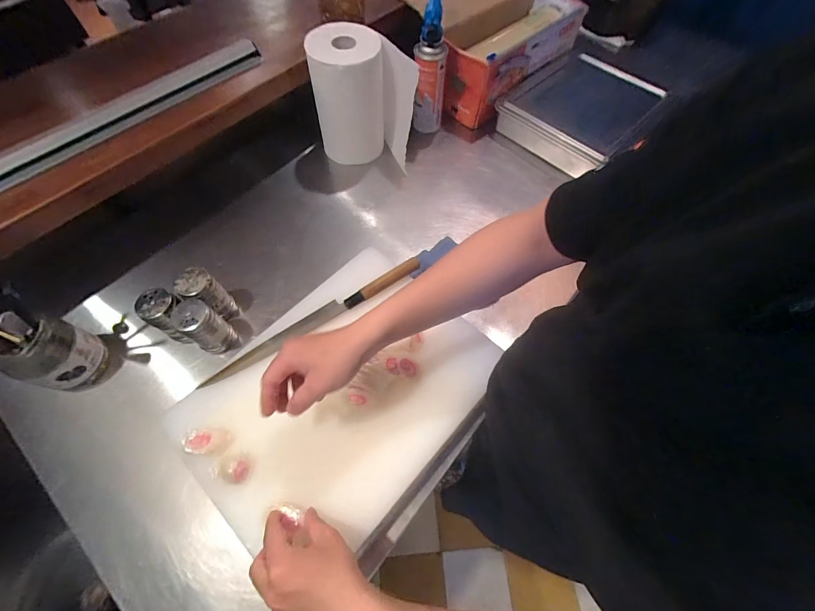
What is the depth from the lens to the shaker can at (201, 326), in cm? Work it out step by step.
Edges: (176, 305), (234, 349)
Actual size parallel to the image plane ~ 10.8 cm
Size in pixels = sqrt((234 - 176)**2 + (349 - 305)**2) = 73 px
Focal length ~ 340 px
Distance = focal length * actual size / size in pixels = 340 * 10.8 / 73 = 50.3 cm
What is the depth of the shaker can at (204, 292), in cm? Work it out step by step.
Edges: (175, 279), (241, 313)
Actual size parallel to the image plane ~ 11.5 cm
Size in pixels = sqrt((241 - 175)**2 + (313 - 279)**2) = 74 px
Distance = focal length * actual size / size in pixels = 340 * 11.5 / 74 = 52.8 cm
